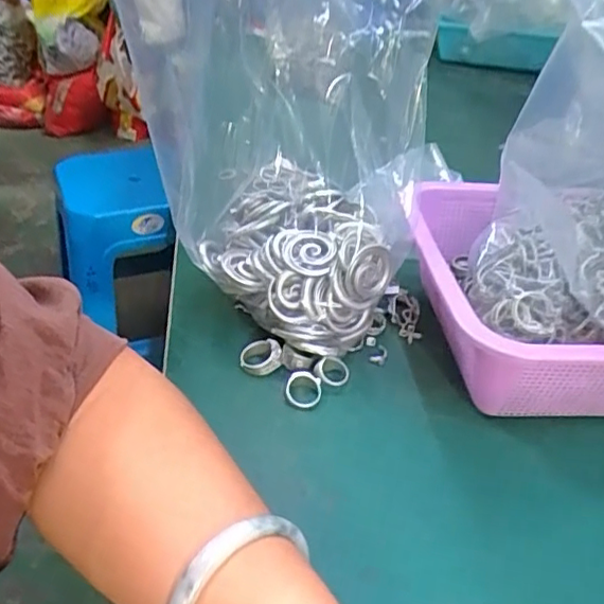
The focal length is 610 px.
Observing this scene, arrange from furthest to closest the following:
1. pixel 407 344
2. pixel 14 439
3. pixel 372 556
pixel 407 344 > pixel 372 556 > pixel 14 439

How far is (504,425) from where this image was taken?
1.297 feet

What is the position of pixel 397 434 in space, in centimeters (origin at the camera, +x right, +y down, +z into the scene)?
(6.0, 8.3, 38.1)

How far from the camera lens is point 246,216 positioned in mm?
487

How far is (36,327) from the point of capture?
10.28 inches

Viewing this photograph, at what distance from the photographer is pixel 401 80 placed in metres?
0.354

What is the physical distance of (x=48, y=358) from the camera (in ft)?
0.865

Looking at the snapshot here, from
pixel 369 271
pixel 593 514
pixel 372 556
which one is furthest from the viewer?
pixel 369 271

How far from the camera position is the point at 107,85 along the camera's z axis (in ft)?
7.354

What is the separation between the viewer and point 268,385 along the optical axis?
0.402 meters

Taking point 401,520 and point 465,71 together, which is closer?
point 401,520

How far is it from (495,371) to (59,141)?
2363 millimetres

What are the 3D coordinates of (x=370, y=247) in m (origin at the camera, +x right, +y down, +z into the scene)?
(0.045, -0.036, 0.399)

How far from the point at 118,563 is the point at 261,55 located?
284 millimetres

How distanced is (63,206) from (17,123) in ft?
4.989

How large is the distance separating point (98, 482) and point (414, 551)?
0.541 ft

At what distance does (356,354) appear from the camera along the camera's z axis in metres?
0.435

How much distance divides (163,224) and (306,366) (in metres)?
0.793

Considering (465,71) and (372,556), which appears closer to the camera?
(372,556)

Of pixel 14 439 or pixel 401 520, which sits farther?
pixel 401 520

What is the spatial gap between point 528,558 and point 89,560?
218 mm

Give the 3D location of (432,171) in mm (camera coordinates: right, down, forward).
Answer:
(114, -113, 528)

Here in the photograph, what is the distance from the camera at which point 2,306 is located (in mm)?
262
